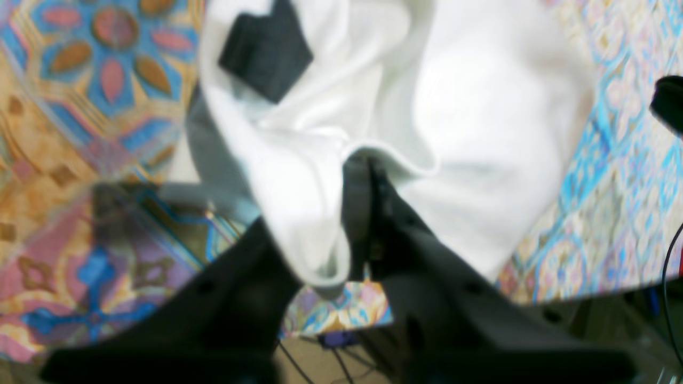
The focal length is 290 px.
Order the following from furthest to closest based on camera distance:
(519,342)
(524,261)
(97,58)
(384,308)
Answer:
(524,261)
(384,308)
(97,58)
(519,342)

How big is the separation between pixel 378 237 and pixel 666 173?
0.489 metres

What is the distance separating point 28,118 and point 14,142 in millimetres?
11

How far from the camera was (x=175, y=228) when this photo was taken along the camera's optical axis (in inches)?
5.63

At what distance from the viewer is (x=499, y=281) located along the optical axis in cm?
25.1

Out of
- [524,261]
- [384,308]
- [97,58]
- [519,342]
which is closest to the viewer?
[519,342]

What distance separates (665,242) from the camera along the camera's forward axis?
0.388 metres

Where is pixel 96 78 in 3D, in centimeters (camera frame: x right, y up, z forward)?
(-10.7, 5.0, 12.3)

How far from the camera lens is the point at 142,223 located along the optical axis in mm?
137

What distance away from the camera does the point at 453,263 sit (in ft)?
0.237

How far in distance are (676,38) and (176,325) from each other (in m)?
0.569

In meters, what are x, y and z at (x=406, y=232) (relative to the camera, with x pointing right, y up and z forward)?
(0.017, -0.011, 0.084)

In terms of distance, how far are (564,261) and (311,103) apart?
29.9cm

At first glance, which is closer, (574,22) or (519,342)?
(519,342)

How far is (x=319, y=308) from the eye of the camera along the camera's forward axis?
0.181 m

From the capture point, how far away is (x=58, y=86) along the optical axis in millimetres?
118

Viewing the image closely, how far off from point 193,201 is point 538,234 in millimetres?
285

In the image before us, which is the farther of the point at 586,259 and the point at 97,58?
the point at 586,259

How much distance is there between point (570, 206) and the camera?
11.27 inches

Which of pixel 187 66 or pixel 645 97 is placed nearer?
pixel 187 66

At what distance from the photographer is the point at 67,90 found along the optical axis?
0.391 feet

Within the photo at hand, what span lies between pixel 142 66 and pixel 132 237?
79 mm

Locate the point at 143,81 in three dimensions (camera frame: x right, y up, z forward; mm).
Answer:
(-92, 51, 130)
